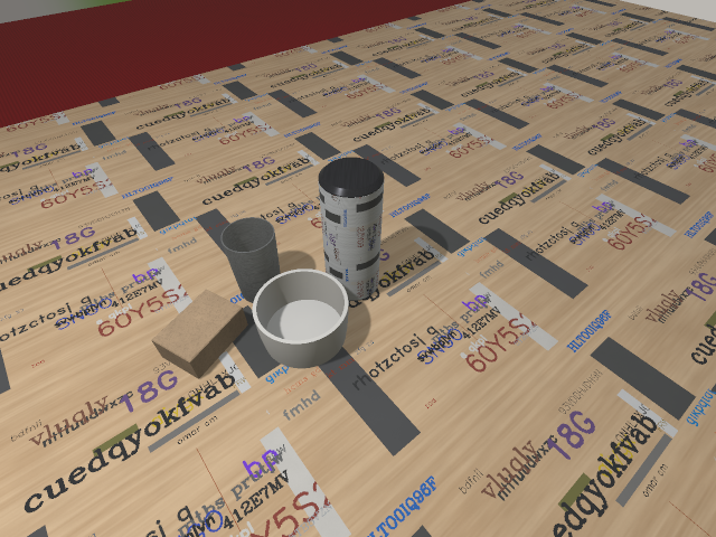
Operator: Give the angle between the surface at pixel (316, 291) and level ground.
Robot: about 86°
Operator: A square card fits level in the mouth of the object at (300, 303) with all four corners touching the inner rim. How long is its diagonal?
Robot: about 8 cm
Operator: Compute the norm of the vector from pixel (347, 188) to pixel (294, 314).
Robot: about 14 cm
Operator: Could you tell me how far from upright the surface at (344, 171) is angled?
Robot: about 90°
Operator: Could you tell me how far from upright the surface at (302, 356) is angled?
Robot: about 3°
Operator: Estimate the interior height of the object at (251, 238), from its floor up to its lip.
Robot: about 7 cm
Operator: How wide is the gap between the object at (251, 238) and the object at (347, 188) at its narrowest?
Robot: about 4 cm
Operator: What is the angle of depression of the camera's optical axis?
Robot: about 47°
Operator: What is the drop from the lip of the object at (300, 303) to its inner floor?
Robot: about 4 cm
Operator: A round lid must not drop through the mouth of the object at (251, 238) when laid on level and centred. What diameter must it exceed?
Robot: about 5 cm
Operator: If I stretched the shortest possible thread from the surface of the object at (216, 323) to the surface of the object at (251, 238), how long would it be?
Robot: about 2 cm
